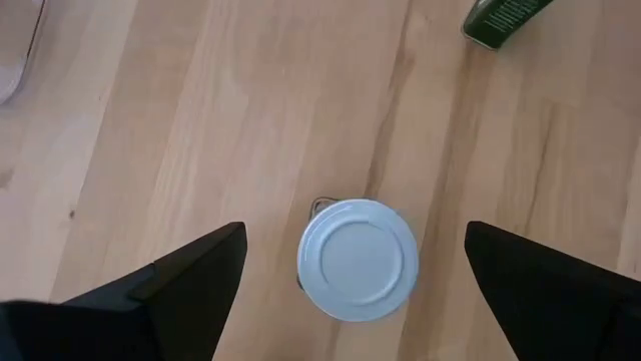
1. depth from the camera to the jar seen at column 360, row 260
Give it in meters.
0.115
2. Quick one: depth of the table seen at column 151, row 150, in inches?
8.7
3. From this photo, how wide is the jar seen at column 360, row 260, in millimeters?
44
